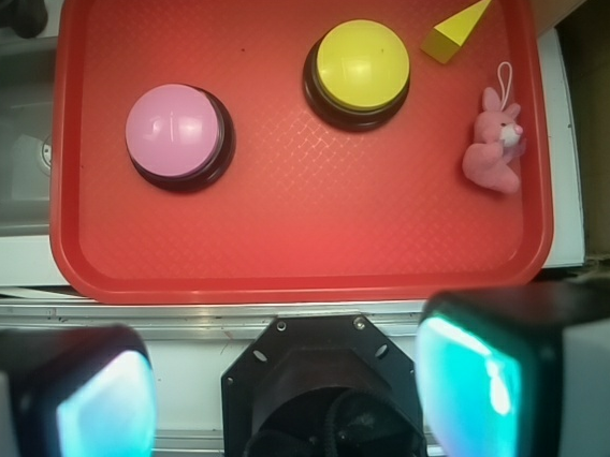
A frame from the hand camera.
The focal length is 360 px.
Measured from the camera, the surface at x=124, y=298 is 10.7 inches away.
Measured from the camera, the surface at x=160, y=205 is 11.2 inches away.
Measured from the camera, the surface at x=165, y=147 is 10.1 inches away.
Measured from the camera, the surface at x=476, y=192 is 11.8 inches away.
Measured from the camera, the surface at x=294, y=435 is 7.8 inches away.
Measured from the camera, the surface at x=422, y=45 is 11.5 inches away.
